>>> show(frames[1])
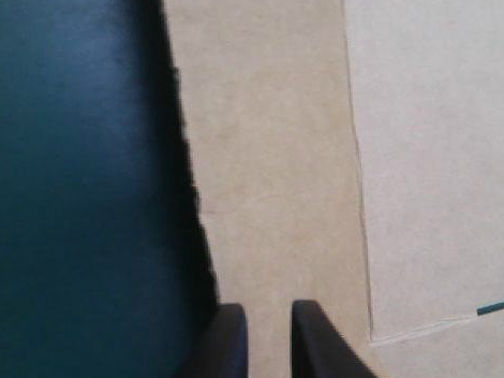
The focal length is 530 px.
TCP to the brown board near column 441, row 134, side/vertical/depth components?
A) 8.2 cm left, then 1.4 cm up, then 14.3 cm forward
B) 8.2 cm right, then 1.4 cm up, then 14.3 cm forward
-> B
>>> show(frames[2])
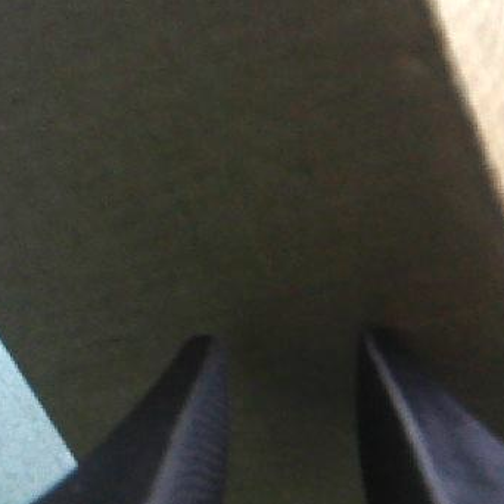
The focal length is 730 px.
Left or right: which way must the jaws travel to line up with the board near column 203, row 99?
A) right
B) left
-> B
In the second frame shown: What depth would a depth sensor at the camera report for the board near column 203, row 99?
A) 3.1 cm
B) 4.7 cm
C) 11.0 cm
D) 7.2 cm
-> C
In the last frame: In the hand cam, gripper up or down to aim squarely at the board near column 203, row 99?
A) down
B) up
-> B
